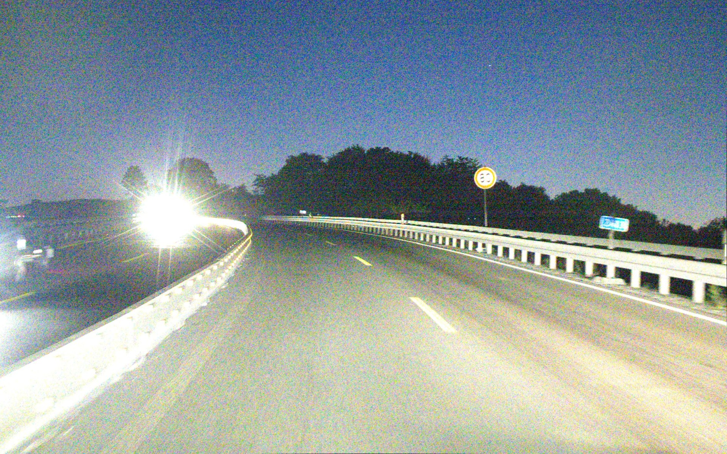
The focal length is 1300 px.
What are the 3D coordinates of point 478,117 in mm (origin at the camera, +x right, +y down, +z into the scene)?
(4063, -3634, 45036)

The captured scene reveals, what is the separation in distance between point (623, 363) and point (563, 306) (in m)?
7.08

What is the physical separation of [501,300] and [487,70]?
24856 millimetres

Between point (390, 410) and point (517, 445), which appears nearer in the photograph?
point (517, 445)

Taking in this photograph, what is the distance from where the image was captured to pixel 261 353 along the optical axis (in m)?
13.3

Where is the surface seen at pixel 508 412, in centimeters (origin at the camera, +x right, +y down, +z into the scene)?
(110, 140, 965)

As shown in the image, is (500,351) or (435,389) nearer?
(435,389)

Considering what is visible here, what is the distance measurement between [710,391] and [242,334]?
20.0ft

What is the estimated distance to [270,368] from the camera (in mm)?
12134

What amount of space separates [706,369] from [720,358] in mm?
908

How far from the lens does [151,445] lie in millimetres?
8249

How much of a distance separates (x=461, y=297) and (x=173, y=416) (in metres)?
12.7

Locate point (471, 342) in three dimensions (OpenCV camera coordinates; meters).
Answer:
(1.24, 1.33, 14.49)

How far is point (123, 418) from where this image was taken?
30.3ft

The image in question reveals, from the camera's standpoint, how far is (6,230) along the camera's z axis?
79.1ft

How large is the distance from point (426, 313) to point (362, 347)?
462cm

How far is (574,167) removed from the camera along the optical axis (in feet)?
147

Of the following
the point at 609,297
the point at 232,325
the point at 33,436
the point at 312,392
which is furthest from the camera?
the point at 609,297

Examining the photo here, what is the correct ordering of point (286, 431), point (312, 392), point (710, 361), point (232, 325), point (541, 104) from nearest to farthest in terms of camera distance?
point (286, 431)
point (312, 392)
point (710, 361)
point (232, 325)
point (541, 104)

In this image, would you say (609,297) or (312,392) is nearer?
(312,392)

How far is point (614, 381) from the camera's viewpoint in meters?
11.4

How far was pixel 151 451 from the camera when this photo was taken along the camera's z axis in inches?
314

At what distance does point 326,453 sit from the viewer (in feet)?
26.2
